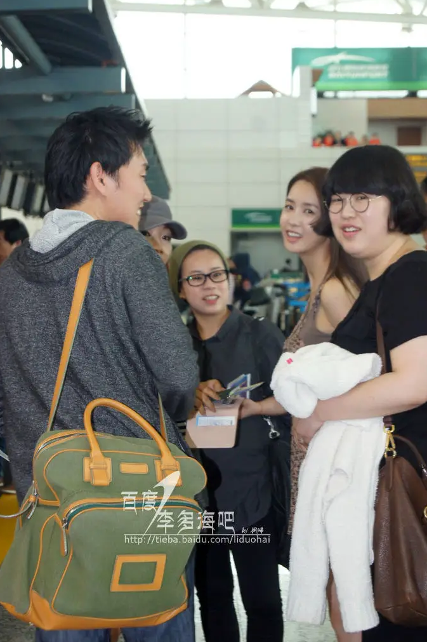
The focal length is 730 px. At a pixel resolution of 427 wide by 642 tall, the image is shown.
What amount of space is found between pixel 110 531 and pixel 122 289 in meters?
0.50

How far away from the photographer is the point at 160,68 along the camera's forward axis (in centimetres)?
1957

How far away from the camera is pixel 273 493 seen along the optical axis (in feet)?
8.36

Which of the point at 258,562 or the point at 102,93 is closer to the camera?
the point at 258,562

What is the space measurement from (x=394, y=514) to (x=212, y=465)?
40.5 inches

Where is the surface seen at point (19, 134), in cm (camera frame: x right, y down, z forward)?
(-162, -155, 606)

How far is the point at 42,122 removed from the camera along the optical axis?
5745 mm

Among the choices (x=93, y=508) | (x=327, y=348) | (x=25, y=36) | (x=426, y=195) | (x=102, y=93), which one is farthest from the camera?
(x=102, y=93)

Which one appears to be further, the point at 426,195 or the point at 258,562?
the point at 426,195

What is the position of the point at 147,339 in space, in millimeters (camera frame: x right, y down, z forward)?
(-143, 40, 1571)

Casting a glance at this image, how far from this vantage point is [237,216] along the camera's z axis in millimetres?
17232

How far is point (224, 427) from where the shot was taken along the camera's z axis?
2.31 meters

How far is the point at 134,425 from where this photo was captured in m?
1.60

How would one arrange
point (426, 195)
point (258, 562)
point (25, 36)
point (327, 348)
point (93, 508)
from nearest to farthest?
point (93, 508)
point (327, 348)
point (258, 562)
point (426, 195)
point (25, 36)

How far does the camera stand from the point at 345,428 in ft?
5.58

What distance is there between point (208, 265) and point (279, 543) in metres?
1.05

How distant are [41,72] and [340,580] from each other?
3.90 meters

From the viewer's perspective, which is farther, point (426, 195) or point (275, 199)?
point (275, 199)

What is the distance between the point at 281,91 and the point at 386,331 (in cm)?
1900

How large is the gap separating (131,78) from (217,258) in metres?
2.39

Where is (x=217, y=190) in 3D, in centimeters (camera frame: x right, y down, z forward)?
(9, -312, 1729)

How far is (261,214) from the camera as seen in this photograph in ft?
55.9

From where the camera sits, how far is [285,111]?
17245 mm
